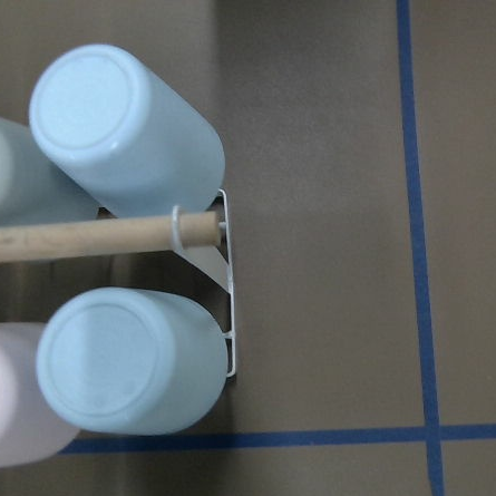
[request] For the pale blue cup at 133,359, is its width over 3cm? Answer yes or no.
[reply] yes
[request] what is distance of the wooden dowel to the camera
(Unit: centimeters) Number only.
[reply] 20.2
